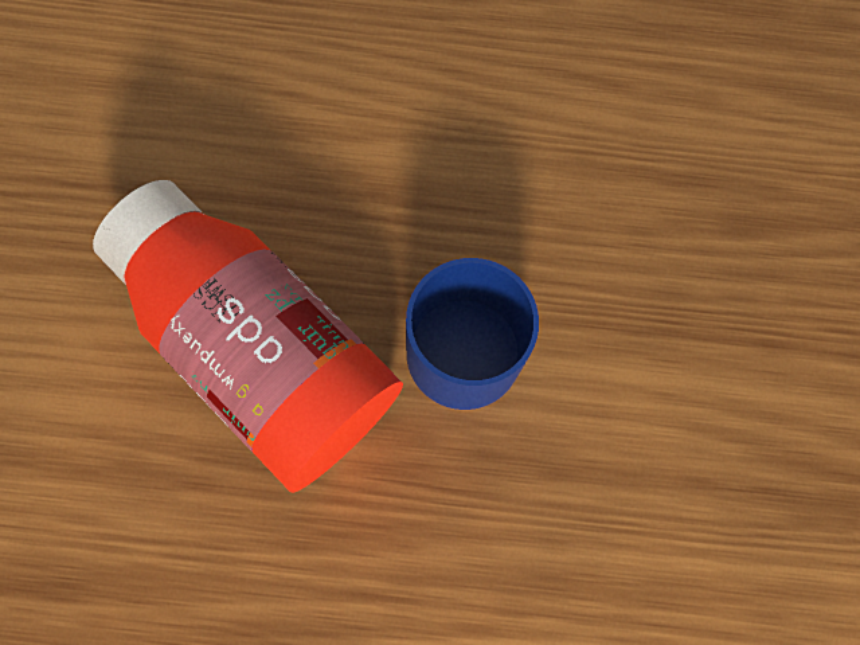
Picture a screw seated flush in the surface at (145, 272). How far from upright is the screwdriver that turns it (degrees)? 40
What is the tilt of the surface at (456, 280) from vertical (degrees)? 1
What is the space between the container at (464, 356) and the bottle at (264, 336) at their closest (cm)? 0.6
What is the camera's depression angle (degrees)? 74
